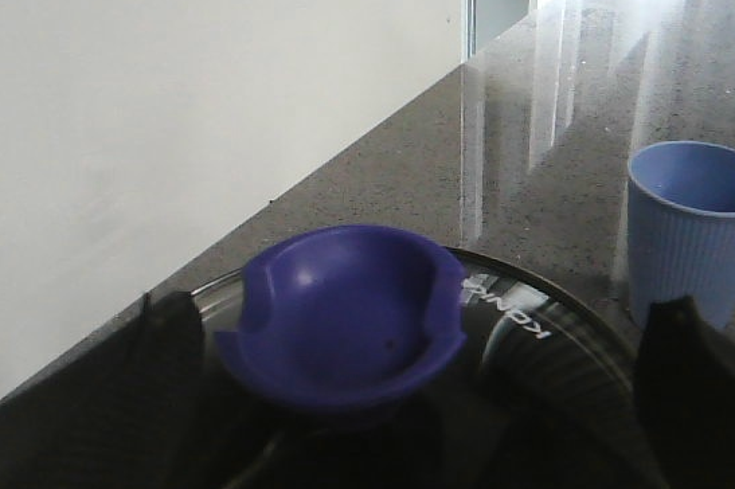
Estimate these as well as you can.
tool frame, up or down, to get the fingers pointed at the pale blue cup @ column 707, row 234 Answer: Shift down.
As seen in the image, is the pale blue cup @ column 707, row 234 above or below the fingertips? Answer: The pale blue cup @ column 707, row 234 appears above the fingertips in the image.
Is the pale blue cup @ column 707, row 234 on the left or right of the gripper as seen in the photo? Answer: From what I can see, right.
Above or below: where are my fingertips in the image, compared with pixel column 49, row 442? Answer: The fingertips appear above pixel column 49, row 442 in the image.
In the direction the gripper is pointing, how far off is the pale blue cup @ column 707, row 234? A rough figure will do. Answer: Roughly 21 centimeters ahead of the tips.
